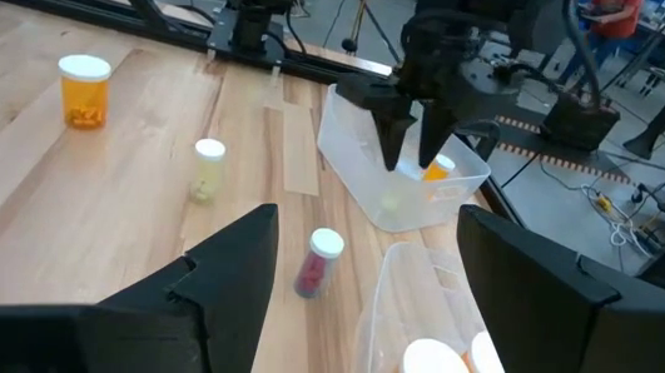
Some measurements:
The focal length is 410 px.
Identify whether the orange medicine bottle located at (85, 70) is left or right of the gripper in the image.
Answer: left
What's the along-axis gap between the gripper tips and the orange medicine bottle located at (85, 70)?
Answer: 29.9 centimetres
